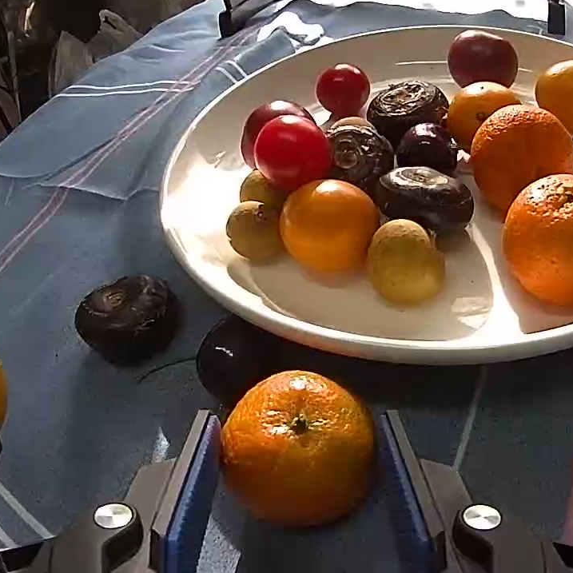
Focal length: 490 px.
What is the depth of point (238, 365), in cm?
15.9
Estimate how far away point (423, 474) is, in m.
0.095
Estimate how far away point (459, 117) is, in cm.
20.4
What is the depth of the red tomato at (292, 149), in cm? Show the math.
Real size ≈ 3.0 cm
Endpoints: (256, 165), (325, 136)
Size in pixels = √((325 - 256)² + (165 - 136)²) = 75 px
Distance from the camera = focal length · real size / size in pixels = 490 · 3.0 / 75 = 19.6 cm
